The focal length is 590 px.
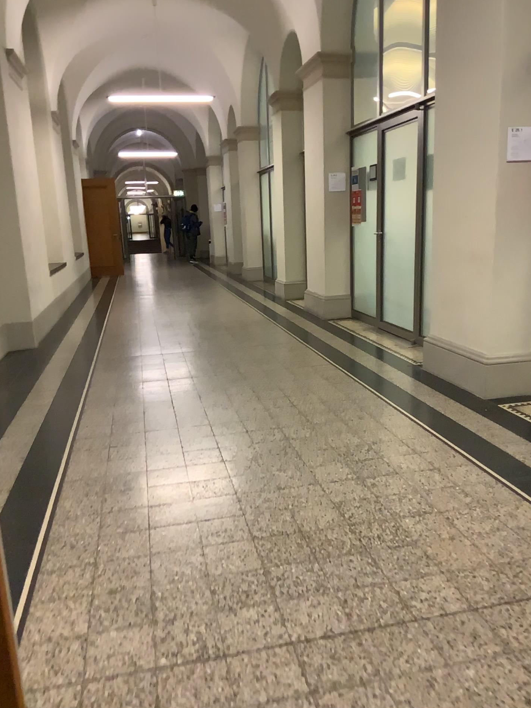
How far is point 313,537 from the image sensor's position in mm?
2350

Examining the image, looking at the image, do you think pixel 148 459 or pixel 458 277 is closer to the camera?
pixel 148 459

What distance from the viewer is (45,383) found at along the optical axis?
15.7 feet

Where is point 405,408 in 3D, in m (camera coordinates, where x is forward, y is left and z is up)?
(3.85, -0.91, -0.35)

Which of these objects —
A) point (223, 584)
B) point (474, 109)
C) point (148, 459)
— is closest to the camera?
point (223, 584)

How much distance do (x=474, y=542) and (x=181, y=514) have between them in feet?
3.93

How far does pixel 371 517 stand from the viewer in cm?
248

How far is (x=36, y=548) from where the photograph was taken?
233 centimetres

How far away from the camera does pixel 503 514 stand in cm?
246

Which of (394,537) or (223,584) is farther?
(394,537)

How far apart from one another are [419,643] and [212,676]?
0.61 meters

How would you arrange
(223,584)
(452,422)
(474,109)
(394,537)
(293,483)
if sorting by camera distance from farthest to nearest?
(474,109) → (452,422) → (293,483) → (394,537) → (223,584)

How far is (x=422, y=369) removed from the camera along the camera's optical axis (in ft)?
15.5

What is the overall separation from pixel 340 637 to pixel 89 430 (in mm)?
2307

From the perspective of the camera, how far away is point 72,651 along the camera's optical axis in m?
1.77

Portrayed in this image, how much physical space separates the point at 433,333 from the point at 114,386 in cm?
255

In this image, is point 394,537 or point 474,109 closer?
point 394,537

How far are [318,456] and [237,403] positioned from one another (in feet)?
3.58

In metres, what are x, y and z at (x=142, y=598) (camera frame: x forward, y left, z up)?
(2.00, 0.41, -0.82)

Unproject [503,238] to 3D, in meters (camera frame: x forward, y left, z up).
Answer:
(3.70, -1.49, 0.72)

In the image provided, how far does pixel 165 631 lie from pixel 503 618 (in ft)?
3.42

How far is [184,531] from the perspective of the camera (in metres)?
2.42

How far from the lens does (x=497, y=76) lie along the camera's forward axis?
357 cm
